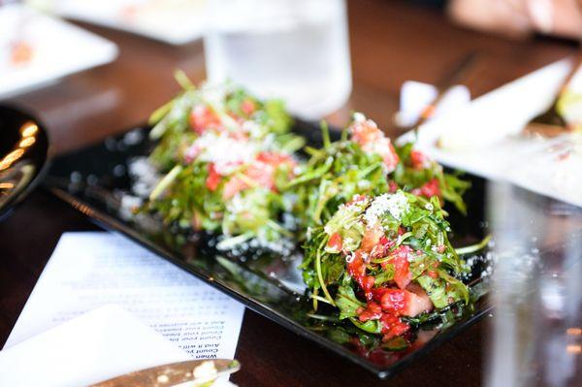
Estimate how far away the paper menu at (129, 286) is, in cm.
36.1
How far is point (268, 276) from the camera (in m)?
0.37
